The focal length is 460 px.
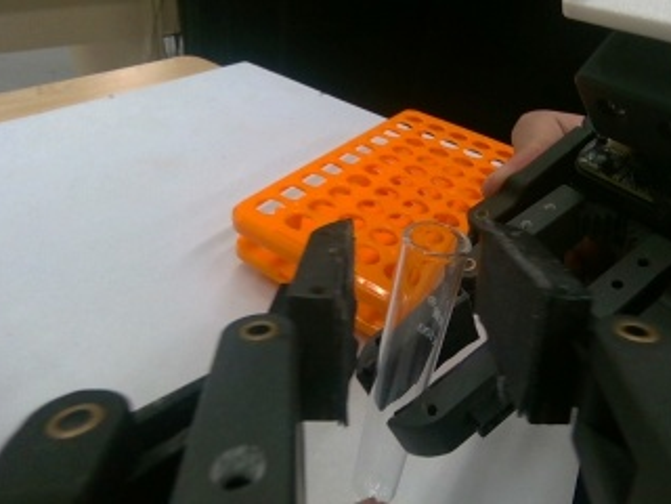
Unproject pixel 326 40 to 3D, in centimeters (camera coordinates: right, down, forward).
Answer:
(-2.4, -57.4, 124.2)

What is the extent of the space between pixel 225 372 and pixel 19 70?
1790 millimetres

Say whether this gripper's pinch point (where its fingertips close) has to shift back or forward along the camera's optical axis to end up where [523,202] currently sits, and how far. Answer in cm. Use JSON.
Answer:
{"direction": "forward", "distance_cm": 3.4}

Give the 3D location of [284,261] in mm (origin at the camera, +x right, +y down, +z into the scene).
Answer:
(-30, 6, 279)

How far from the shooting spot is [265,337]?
7.1 cm

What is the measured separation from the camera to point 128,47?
166.6 centimetres

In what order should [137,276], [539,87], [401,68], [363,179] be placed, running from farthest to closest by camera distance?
[401,68] > [539,87] > [363,179] > [137,276]

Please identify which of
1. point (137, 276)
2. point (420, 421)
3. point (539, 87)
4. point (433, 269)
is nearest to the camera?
point (433, 269)

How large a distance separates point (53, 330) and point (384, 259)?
0.180 m

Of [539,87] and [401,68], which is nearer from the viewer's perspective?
[539,87]

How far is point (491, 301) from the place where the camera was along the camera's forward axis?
0.092 meters

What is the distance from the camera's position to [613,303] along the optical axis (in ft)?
0.367

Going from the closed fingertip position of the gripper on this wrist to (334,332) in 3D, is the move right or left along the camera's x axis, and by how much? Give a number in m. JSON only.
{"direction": "left", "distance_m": 0.019}

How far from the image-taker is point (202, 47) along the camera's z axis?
4.502 feet

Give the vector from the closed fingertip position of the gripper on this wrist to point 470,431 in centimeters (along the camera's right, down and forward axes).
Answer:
(1.7, 4.5, 0.6)

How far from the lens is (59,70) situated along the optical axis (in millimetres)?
1545

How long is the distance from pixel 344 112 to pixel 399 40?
69.1 cm

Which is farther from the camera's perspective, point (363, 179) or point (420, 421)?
point (363, 179)

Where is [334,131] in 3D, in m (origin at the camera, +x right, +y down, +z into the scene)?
(0.000, -0.126, 0.479)

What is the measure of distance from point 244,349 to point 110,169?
357 mm

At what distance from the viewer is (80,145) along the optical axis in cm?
39.6

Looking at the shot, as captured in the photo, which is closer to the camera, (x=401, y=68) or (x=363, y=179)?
(x=363, y=179)

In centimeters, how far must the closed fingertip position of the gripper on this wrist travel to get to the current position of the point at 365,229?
16.3

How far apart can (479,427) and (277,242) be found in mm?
170

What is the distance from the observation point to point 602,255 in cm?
14.1

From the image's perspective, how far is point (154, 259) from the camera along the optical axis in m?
0.301

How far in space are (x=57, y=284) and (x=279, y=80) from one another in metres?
0.385
